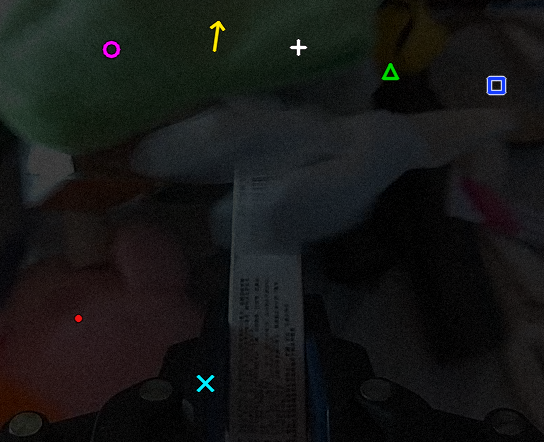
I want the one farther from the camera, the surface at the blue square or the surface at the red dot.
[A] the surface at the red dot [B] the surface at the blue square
B
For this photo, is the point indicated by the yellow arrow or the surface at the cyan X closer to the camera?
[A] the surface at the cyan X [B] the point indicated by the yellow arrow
A
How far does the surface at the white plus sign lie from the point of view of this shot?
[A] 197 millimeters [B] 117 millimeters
B
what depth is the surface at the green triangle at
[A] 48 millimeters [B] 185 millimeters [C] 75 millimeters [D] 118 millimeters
B
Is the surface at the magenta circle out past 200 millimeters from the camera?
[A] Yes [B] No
B
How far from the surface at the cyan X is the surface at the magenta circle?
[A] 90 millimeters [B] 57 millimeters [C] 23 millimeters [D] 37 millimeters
A
